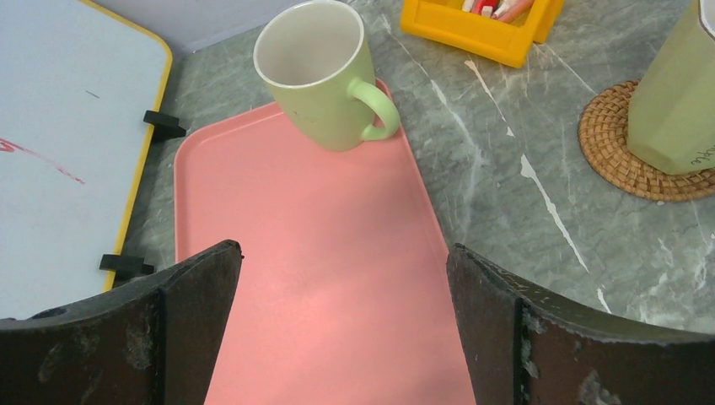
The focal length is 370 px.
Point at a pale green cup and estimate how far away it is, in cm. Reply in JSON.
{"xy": [311, 51], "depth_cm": 29.3}
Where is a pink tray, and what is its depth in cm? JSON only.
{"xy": [341, 337], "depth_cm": 27.0}
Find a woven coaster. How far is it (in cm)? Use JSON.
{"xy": [626, 172], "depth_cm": 26.6}
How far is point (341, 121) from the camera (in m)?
0.278
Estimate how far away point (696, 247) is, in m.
0.243
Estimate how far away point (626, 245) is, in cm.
25.2
